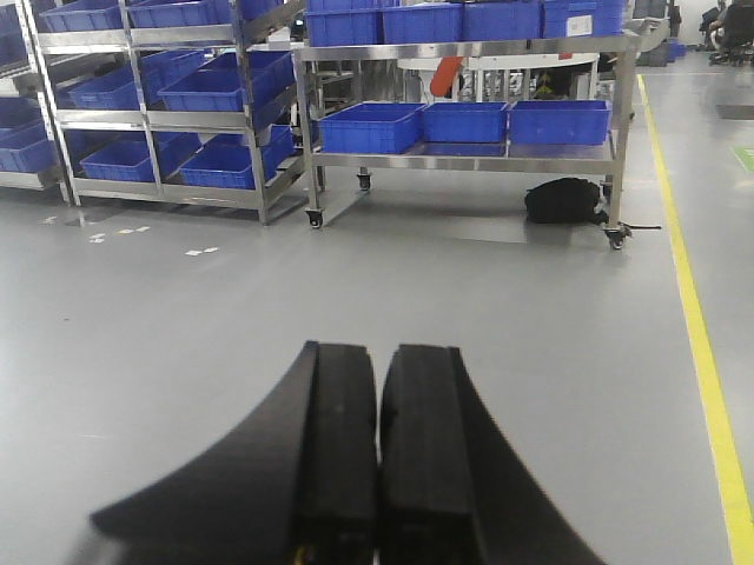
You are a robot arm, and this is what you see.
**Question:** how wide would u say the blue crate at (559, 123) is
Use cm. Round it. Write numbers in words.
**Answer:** Twenty centimetres

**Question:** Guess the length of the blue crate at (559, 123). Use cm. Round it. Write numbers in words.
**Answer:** Forty-four centimetres

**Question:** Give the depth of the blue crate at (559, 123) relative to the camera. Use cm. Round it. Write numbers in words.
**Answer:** Two hundred seventy-one centimetres

